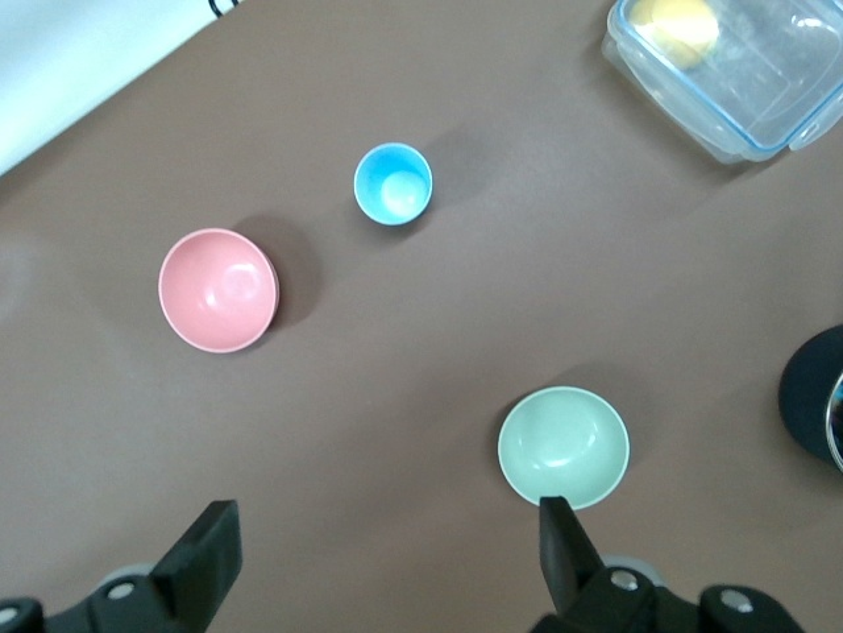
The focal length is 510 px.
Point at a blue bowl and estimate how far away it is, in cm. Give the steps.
Pixel: (393, 178)
Edges: (393, 143), (393, 224)
Apparent size = 224 - 143 = 81 px
True size ~ 8.9 cm
Depth = focal length * true size / apparent size = 510 * 8.9 / 81 = 56.0 cm
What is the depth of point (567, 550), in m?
0.119
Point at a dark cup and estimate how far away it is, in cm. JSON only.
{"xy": [809, 388], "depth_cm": 49.8}
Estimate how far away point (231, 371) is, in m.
0.620
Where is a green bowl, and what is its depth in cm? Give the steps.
Pixel: (563, 442)
Edges: (500, 440), (628, 453)
Apparent size = sqrt((628 - 500)**2 + (453 - 440)**2) = 129 px
True size ~ 13.4 cm
Depth = focal length * true size / apparent size = 510 * 13.4 / 129 = 53.0 cm
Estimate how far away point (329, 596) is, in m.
0.641
